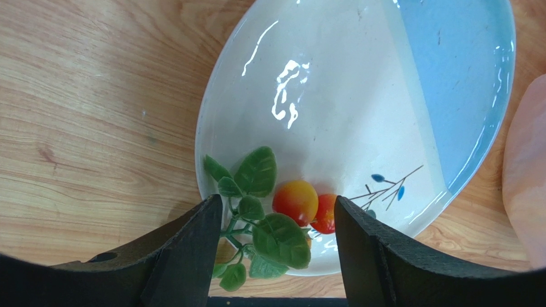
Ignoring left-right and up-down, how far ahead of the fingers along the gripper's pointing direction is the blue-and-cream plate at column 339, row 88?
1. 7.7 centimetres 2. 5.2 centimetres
2. 5.2 centimetres
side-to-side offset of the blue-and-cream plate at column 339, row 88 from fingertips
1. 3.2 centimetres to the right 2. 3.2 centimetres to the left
1. 3.2 centimetres to the right
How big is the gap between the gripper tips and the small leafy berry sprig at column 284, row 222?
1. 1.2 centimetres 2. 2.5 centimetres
1. 1.2 centimetres
